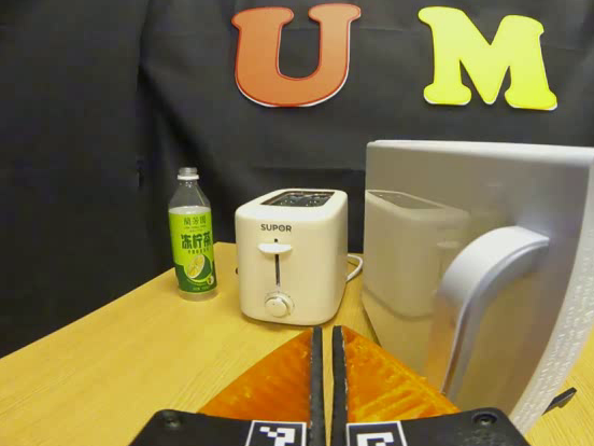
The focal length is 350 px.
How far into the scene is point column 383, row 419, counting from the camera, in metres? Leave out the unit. 0.083
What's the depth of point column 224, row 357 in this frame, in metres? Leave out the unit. 0.343
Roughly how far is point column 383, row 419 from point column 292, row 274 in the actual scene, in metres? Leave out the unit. 0.300
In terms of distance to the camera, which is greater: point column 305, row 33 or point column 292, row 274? point column 305, row 33
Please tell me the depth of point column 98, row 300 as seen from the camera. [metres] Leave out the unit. 0.696
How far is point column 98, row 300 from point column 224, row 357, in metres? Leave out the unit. 0.525
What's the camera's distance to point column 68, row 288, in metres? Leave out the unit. 0.628
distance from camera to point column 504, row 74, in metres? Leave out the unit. 0.609
